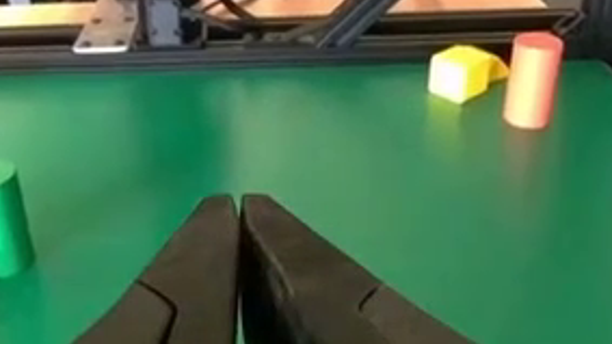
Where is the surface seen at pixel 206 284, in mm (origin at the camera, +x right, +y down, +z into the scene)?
(-11, 12, 75)

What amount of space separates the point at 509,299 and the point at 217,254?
31.7 centimetres

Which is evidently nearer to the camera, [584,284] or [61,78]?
[584,284]

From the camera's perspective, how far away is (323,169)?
467mm

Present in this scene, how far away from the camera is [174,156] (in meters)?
0.47

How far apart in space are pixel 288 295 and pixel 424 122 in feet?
1.49

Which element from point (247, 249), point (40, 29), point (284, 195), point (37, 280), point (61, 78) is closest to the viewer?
point (247, 249)

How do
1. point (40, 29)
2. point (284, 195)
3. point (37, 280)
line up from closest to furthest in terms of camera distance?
point (37, 280), point (284, 195), point (40, 29)

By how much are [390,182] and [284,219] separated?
364 mm

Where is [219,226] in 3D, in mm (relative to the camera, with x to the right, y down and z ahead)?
(-12, 7, 93)

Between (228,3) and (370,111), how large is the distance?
17.0 centimetres

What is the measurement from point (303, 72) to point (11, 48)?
0.26 metres

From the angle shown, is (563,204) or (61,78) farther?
(61,78)

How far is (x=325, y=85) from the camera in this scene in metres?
0.57

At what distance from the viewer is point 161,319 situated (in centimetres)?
6.7

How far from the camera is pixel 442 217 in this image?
0.43m

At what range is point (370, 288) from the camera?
0.08m

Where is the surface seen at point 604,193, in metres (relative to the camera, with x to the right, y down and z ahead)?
(0.173, 0.011, 0.455)

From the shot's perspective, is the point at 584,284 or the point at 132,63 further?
the point at 132,63

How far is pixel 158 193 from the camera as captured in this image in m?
0.44

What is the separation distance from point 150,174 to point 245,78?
0.495 feet

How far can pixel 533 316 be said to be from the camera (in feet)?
1.21

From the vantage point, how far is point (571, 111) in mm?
538
